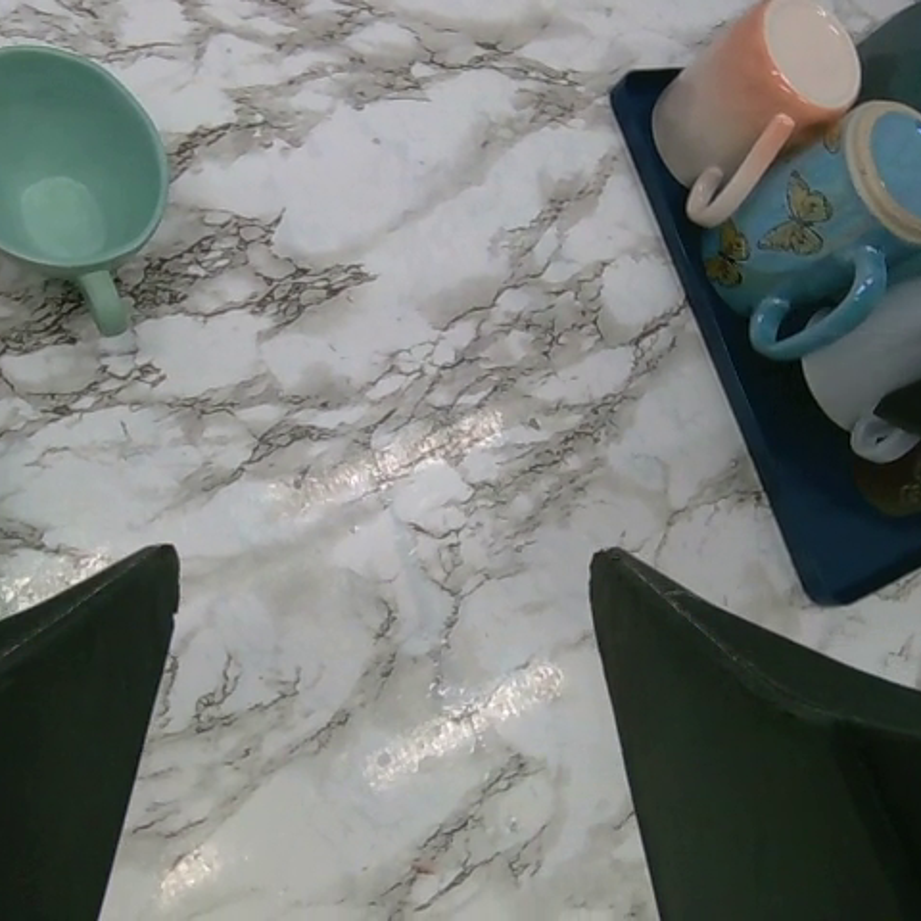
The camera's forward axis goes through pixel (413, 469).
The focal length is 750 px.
Prompt: From the gripper camera's point of view, where exactly is the teal mug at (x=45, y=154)? Please answer with x, y, z in mm using the axes x right, y down, z forward.
Response: (-167, -143, 337)

Prompt: Tell me the x, y, z offset in mm from the gripper's fingertips to the handle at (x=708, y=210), along camera axes x right, y down, z forward.
Response: (185, -176, 304)

